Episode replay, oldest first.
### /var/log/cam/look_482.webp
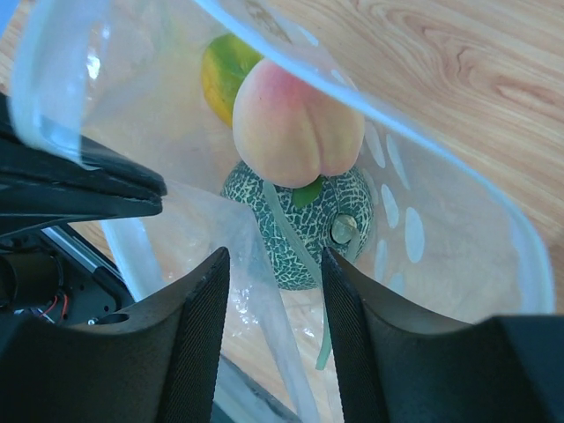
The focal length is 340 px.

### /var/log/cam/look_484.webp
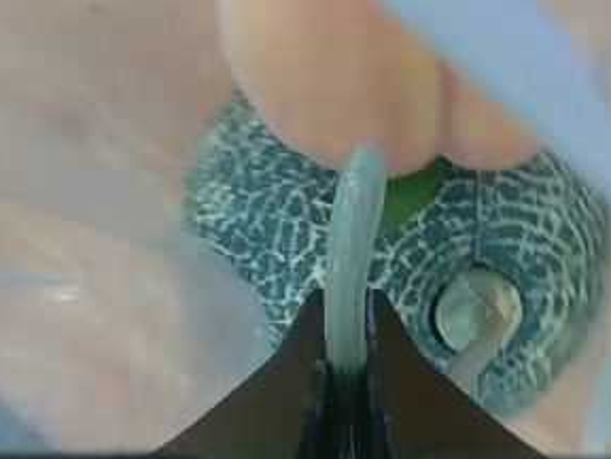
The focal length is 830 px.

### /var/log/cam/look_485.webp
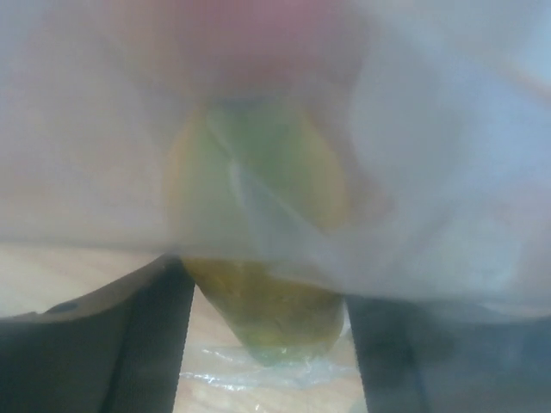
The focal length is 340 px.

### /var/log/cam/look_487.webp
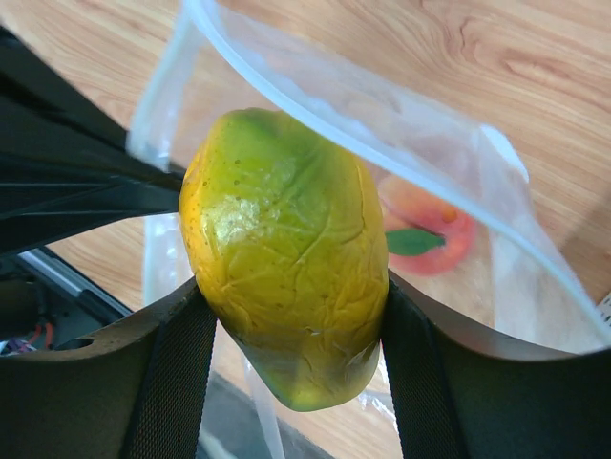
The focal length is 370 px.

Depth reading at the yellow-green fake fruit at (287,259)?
93 millimeters
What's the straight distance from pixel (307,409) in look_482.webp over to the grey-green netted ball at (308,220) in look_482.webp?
217 millimeters
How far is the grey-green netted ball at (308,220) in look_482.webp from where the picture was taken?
211 millimeters
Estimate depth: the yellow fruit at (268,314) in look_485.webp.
125 millimeters
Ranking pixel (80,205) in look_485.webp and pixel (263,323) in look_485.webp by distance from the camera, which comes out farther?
pixel (80,205) in look_485.webp
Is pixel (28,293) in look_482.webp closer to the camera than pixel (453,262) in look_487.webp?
no
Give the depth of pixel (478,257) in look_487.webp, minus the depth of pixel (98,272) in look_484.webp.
-45 millimeters
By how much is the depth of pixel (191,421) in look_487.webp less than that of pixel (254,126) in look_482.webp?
65 millimeters
